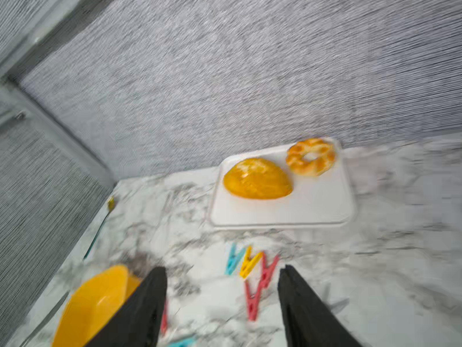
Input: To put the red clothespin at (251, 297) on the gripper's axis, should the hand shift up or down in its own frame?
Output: Go down.
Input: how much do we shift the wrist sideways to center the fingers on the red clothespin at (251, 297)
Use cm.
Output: Looks like 4.8 cm right.
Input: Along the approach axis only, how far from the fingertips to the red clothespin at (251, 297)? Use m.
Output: The red clothespin at (251, 297) is 0.142 m ahead.
